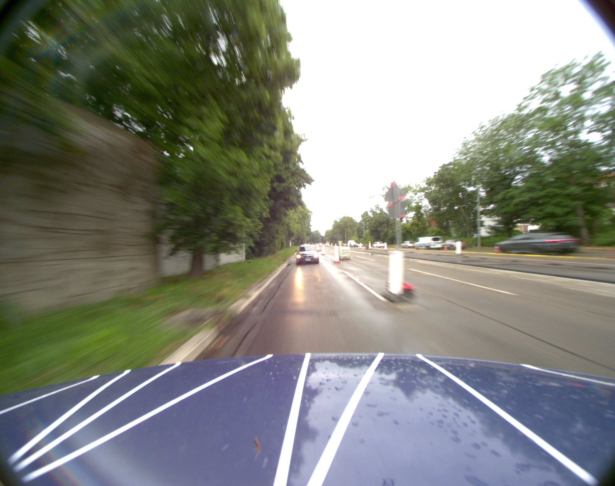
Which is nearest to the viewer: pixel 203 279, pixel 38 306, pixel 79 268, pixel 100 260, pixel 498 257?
pixel 38 306

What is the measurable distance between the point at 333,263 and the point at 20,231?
16.3 meters

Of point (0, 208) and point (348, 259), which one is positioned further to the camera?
point (348, 259)

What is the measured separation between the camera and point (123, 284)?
5.11 metres

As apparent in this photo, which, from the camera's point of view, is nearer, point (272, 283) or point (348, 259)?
point (272, 283)

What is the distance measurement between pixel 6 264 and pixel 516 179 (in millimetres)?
42877

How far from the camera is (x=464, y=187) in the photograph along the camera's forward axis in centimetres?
3632

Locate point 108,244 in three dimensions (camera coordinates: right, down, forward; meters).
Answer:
(-4.39, -0.02, 4.72)

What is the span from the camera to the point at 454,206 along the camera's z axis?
38942mm

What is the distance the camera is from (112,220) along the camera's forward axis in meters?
4.86

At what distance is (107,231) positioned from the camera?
4.54m

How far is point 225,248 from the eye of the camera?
707cm

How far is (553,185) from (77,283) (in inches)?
1396

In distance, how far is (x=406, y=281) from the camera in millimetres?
9053

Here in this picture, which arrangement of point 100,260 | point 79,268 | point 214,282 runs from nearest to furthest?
point 79,268 < point 100,260 < point 214,282

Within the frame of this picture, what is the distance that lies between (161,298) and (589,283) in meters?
13.4

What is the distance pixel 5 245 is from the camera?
11.7 feet

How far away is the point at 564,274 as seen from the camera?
8813mm

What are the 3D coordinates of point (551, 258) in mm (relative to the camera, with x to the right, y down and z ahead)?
(16936, 931, 15093)

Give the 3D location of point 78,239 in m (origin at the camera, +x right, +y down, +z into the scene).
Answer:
(-4.57, -0.11, 4.29)

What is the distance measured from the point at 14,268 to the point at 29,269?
16cm

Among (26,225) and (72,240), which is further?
(72,240)

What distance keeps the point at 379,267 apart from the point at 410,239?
1653 inches
